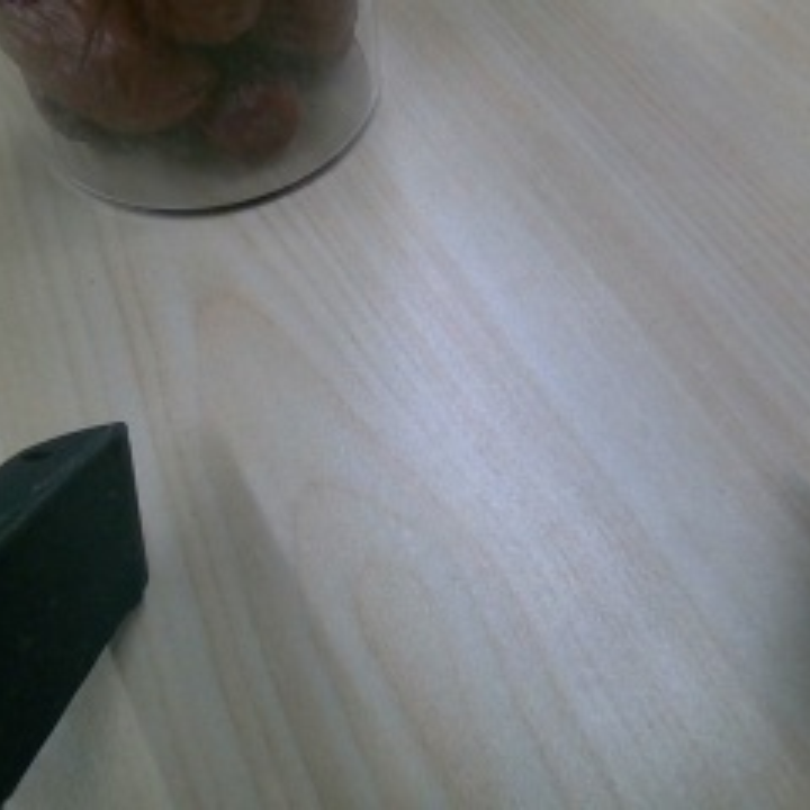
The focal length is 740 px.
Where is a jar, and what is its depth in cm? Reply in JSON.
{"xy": [207, 96], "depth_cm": 10.9}
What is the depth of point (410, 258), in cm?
12.1
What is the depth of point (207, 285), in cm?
11.8
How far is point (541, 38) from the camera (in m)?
0.146
